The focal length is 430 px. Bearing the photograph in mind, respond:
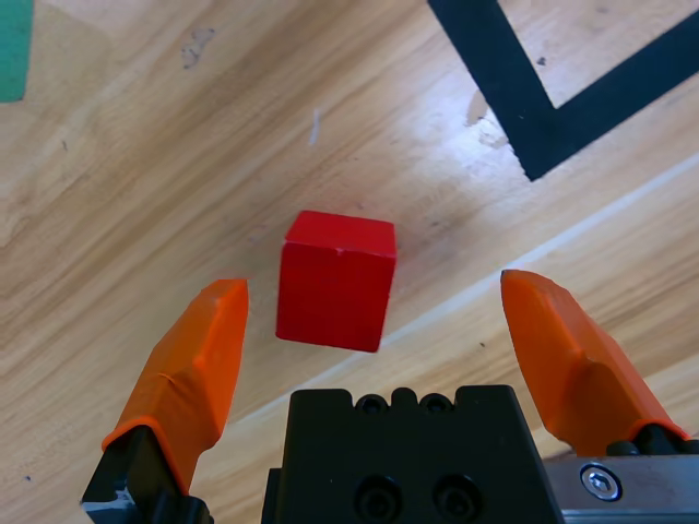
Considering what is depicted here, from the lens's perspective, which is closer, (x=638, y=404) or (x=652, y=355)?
(x=638, y=404)

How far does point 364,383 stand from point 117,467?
155 mm

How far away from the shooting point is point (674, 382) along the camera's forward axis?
0.683 feet

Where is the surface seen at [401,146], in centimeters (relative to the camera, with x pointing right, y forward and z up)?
(2.1, 17.1, 4.7)

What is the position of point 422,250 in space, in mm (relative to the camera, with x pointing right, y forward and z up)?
(32, 188, 6)

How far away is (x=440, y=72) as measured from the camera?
0.160 metres

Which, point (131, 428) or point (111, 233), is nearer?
point (131, 428)

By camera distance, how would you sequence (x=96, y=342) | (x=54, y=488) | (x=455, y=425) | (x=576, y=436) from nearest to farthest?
(x=455, y=425) < (x=576, y=436) < (x=96, y=342) < (x=54, y=488)

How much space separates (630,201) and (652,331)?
0.066 metres

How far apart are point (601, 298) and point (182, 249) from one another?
190mm

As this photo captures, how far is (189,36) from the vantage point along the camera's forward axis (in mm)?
160

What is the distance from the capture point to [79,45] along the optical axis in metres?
0.163

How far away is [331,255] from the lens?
0.147 m

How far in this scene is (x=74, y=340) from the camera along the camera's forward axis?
0.710 feet

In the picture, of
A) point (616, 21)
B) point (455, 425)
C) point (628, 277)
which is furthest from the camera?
point (628, 277)

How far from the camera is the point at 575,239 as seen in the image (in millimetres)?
183

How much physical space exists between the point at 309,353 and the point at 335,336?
57mm

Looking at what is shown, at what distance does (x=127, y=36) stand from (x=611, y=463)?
19.6cm

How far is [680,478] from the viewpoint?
0.068 m

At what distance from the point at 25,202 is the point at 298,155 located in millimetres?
125

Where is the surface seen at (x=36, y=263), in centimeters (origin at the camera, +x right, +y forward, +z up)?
(-14.7, 20.1, 0.1)

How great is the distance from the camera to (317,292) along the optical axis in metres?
0.153

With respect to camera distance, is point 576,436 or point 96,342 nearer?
point 576,436
